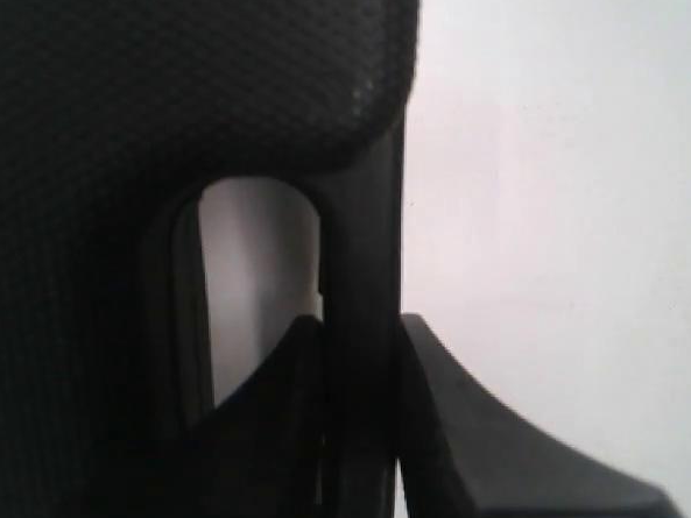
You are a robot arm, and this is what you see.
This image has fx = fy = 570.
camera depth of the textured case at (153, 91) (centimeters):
8
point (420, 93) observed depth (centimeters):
14
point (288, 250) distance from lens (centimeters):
15
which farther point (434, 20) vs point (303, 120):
point (434, 20)
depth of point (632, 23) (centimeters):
15
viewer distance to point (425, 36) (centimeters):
14
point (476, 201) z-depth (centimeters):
15
